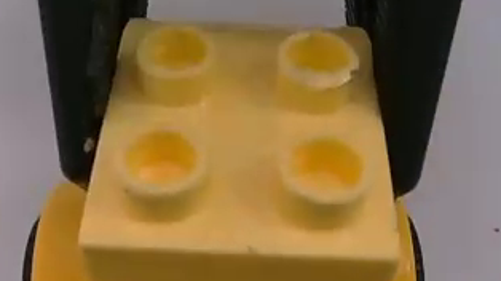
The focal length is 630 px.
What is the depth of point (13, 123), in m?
0.15
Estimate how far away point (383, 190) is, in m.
0.07
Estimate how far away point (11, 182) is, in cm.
14.0
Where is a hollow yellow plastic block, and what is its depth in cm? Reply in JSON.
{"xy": [240, 214], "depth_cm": 6.8}
